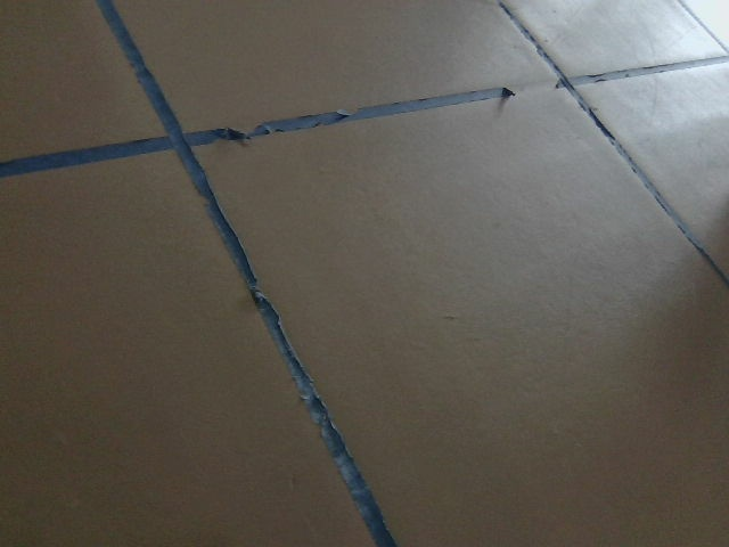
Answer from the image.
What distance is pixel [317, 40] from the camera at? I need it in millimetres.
469 mm from the camera.
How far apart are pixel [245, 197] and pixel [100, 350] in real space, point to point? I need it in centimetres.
approx 13.3 cm
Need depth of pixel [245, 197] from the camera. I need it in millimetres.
That's 345 mm.
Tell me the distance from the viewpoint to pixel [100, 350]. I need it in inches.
About 10.2 in.
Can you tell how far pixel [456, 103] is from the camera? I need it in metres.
0.497 m, roughly.
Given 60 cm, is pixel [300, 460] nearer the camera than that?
Yes
